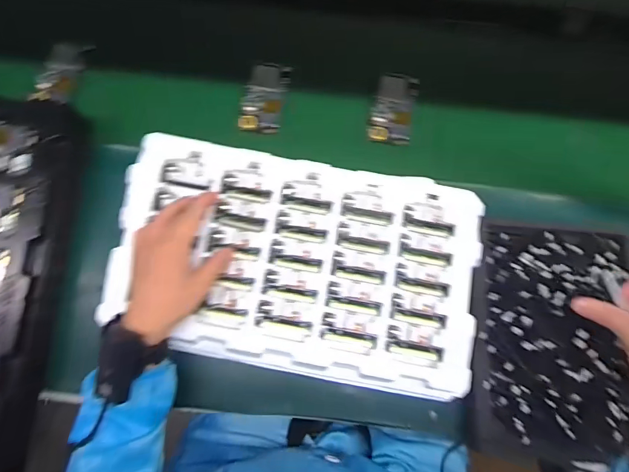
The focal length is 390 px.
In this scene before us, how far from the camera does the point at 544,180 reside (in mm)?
617

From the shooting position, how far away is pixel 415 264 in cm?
49.6

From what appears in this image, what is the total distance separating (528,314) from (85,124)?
0.63m

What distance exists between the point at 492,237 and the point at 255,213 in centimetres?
32.7

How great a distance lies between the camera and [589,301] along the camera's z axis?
0.43m

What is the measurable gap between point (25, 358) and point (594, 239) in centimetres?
75.1

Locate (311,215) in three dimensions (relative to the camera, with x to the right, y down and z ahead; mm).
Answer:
(-6, -27, 496)

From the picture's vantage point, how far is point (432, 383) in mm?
453

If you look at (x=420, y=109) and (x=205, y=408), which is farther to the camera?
(x=420, y=109)

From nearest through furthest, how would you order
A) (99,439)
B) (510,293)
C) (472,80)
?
(99,439), (510,293), (472,80)

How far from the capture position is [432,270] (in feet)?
1.60

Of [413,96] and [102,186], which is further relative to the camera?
[413,96]

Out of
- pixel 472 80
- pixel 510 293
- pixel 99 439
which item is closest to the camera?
pixel 99 439

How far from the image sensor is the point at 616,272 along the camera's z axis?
531mm

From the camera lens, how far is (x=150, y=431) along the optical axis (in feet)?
1.33

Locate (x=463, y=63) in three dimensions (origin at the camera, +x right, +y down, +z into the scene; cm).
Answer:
(22.4, -26.2, 61.0)

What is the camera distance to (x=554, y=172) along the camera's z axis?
0.61m

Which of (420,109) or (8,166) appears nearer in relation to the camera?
(8,166)

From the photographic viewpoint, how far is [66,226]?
1.666 feet

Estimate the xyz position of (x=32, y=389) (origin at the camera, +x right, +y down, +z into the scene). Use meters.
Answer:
(-0.357, 0.194, 0.466)

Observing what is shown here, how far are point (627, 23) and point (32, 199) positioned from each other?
0.98 m

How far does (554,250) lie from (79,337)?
673 millimetres

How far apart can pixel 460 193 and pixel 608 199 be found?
247 millimetres
